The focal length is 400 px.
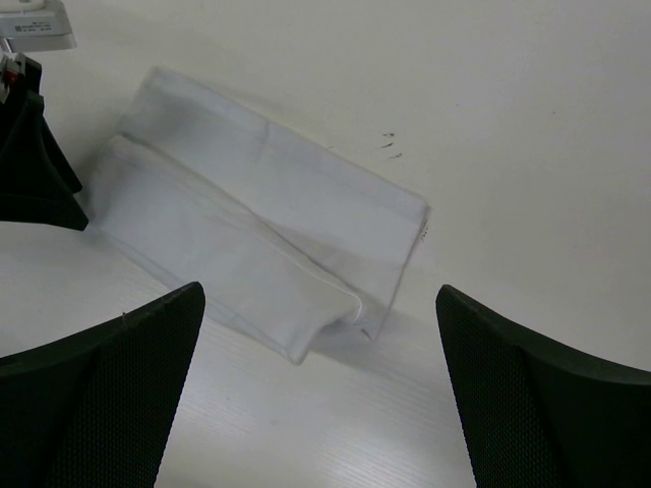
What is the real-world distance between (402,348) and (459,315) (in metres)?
0.251

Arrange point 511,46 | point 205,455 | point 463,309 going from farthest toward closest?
point 511,46 → point 205,455 → point 463,309

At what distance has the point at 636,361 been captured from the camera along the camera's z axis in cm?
35.1

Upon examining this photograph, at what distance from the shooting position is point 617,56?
389 millimetres

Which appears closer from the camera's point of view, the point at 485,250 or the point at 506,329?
the point at 506,329

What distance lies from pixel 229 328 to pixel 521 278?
27.4cm

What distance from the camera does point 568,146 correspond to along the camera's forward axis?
37.9 cm

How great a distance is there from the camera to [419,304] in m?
0.366

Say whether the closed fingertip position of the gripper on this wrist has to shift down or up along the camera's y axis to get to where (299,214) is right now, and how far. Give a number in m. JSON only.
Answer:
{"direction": "up", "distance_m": 0.045}

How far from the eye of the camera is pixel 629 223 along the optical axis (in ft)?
1.203

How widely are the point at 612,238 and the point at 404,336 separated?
21.4 cm

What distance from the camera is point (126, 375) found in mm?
96

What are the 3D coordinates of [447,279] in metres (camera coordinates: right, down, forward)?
(0.104, 0.035, 0.368)

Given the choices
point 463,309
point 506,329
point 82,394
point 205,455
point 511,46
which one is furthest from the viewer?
point 511,46

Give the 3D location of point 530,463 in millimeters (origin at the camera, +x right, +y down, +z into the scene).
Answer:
(39, 44, 78)

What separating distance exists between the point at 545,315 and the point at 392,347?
0.467ft

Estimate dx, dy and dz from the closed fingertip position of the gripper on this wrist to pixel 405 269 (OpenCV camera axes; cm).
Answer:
(7.1, 0.8, 22.1)

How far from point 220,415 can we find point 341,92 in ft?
1.079

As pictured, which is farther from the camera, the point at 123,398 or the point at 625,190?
the point at 625,190

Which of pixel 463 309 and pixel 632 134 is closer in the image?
pixel 463 309

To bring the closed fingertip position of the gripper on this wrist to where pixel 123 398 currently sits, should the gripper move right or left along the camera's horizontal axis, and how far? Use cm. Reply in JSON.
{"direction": "left", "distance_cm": 4.4}

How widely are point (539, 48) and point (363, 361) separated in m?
0.352

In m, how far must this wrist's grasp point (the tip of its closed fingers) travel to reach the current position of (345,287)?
0.221

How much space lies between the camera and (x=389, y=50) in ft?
1.313

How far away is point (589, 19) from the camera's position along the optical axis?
39.5cm

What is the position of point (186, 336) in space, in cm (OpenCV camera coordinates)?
(-5.0, 3.2, 13.3)

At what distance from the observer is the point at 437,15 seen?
1.322 ft
